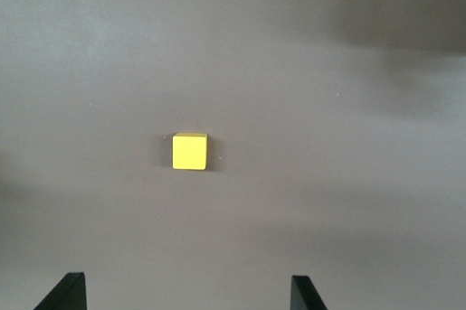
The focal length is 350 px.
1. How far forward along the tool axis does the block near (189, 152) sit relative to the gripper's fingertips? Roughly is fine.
37 cm.
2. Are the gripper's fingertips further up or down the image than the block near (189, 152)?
Down.
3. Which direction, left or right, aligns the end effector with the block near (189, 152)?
Left.
